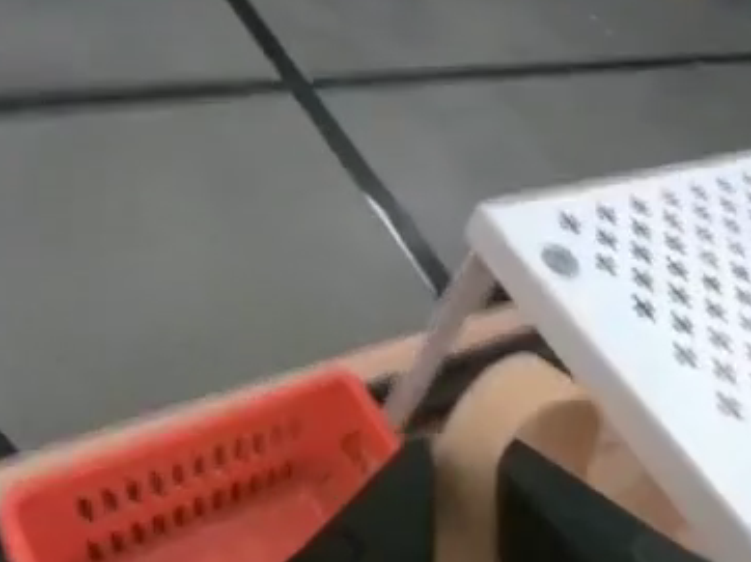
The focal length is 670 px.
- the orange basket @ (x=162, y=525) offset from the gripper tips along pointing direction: 94 mm
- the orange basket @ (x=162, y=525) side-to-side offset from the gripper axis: 93 mm to the left
